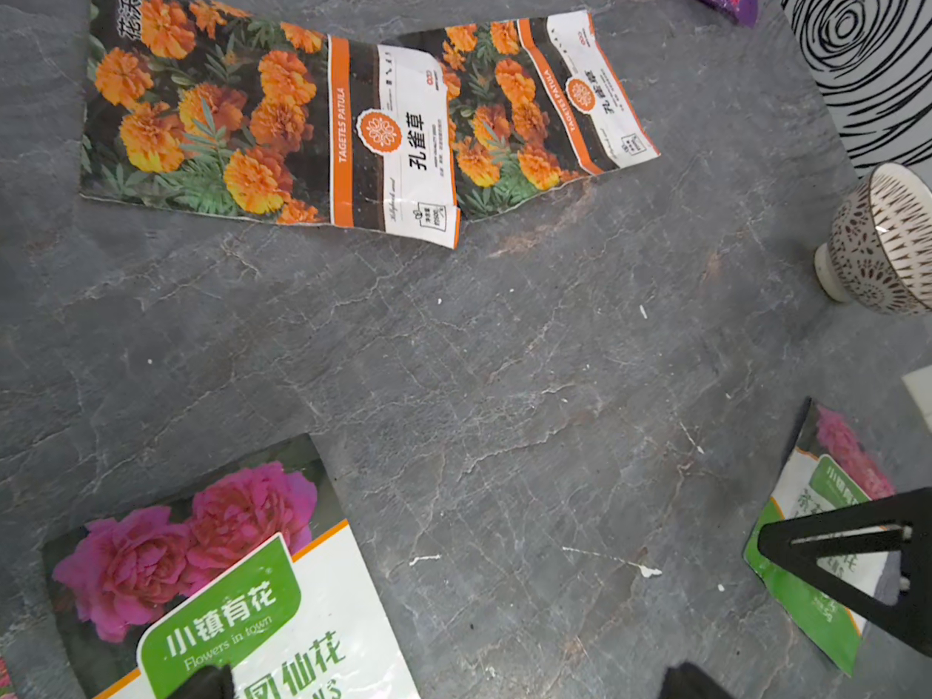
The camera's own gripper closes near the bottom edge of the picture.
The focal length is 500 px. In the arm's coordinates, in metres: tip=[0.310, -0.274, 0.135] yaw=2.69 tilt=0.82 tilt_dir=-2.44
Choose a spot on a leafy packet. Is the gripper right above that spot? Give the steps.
Leafy packet: at (830, 476)
Going straight down, the gripper lands at: (321, 606)
Gap right in the picture ≈ 0.360 m
Gap up in the picture ≈ 0.068 m
Picture right, in the arm's axes = (cos(yaw), sin(yaw)) = (cos(2.69), sin(2.69)) = (-0.900, 0.436)
Picture up, in the arm's axes = (-sin(yaw), cos(yaw)) = (-0.436, -0.900)
Move = gap right × picture right + gap up × picture up = 0.360 × (-0.900, 0.436) + 0.068 × (-0.436, -0.900) = (-0.354, 0.096) m
Target = tip + move = (0.310, -0.274) + (-0.354, 0.096) = (-0.044, -0.178) m
Distance to move = √((-0.354)² + 0.096²) = 0.367 m
Lined up (within 0.02 m)? 0.367 ≥ 0.02, so no
